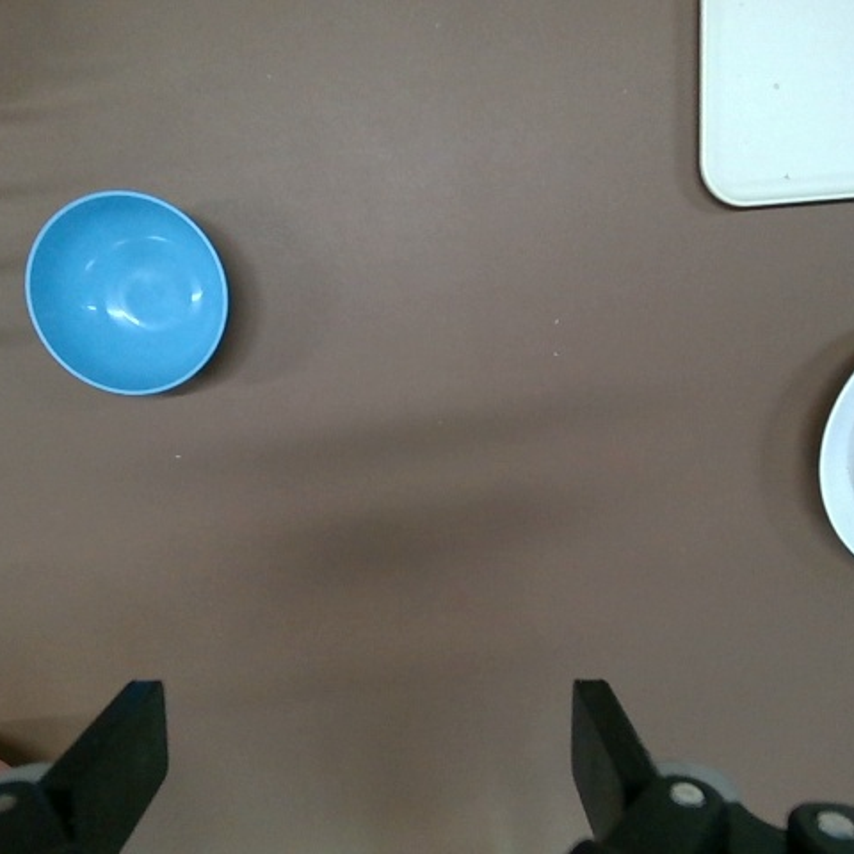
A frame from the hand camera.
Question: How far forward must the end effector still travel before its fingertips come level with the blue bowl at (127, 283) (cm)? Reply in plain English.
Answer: The forward offset of the blue bowl at (127, 283) from the gripper's fingertips along the gripper's pointing direction is 34.9 cm.

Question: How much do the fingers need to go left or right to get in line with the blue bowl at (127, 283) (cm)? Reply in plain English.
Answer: The side-to-side move that centers the gripper on the blue bowl at (127, 283) is 20.0 cm left.

